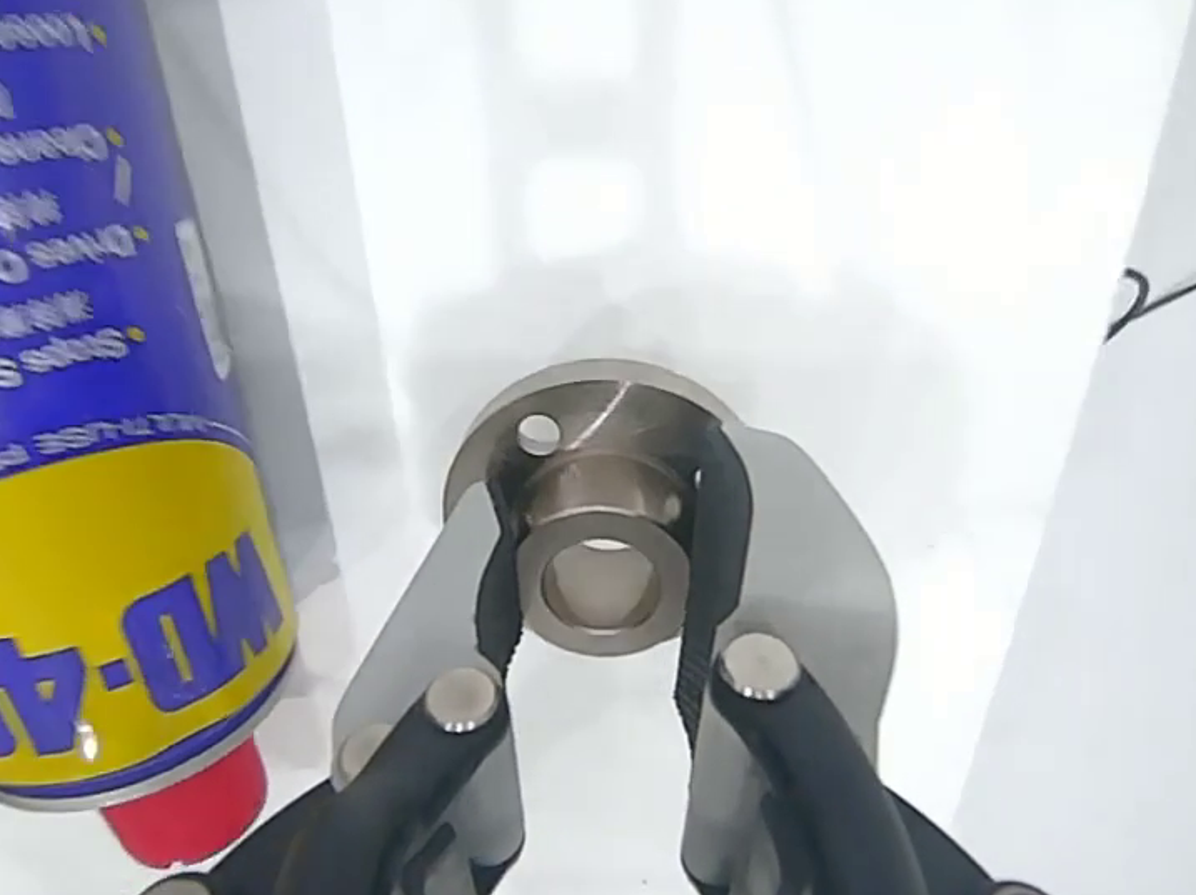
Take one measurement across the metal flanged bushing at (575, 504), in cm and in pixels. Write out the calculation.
Real size ≈ 4.6 cm
Endpoints: (543, 637), (611, 361)
Size in pixels = √((611 − 543)² + (637 − 361)²) = 284 px
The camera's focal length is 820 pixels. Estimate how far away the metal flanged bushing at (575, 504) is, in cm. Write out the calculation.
Distance from the camera = focal length × real size ÷ size in pixels = 820 × 4.6 ÷ 284 = 13.3 cm
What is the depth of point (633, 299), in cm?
15.7
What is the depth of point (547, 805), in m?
0.226
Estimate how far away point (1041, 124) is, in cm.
14.0
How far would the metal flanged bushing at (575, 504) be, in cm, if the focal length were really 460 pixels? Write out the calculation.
Distance from the camera = focal length × real size ÷ size in pixels = 460 × 4.6 ÷ 284 = 7.5 cm
